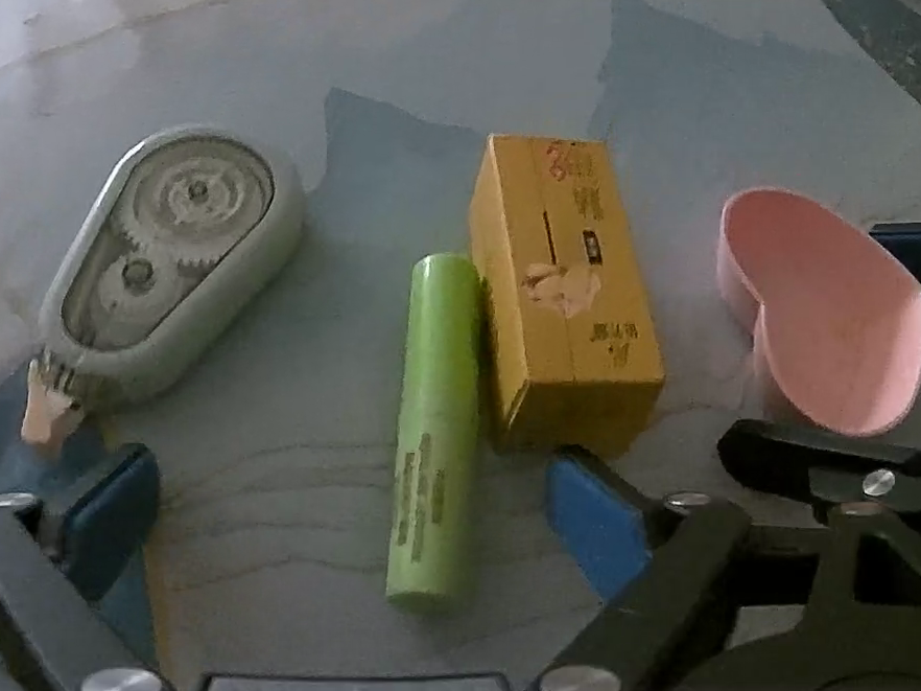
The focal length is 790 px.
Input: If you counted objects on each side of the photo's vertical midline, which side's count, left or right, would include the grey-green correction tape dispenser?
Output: left
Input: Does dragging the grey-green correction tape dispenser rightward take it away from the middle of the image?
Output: no
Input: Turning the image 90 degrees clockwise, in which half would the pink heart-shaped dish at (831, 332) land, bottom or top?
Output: bottom
